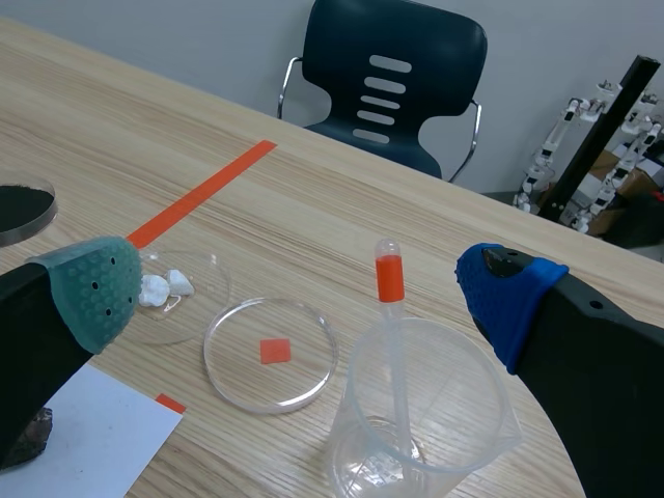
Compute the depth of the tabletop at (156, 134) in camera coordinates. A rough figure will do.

465 millimetres.

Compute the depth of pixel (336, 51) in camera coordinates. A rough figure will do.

1034 millimetres.

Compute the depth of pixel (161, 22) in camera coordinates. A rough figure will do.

1041 millimetres.

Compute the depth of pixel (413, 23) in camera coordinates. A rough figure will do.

993 millimetres.

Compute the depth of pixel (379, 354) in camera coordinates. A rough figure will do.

202 millimetres.

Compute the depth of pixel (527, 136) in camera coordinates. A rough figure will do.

1604 millimetres.

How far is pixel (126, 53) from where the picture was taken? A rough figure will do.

1084 millimetres.

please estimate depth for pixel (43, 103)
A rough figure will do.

467 millimetres.

